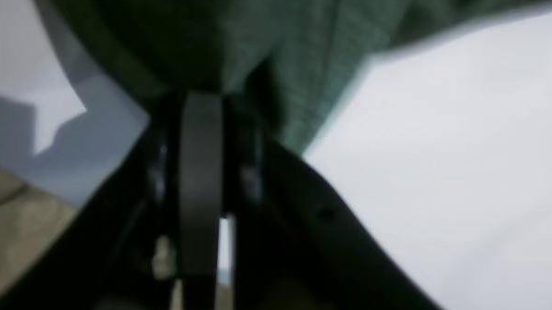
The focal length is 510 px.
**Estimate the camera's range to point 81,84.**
18.4 centimeters.

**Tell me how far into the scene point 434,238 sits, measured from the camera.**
26.4 centimeters.

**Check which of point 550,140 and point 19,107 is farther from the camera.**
Point 550,140.

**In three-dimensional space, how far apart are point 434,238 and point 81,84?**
18.4 centimeters.

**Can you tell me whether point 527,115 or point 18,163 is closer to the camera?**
Point 18,163.

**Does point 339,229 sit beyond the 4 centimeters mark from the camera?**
Yes.

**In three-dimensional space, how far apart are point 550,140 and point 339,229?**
22.8 centimeters.

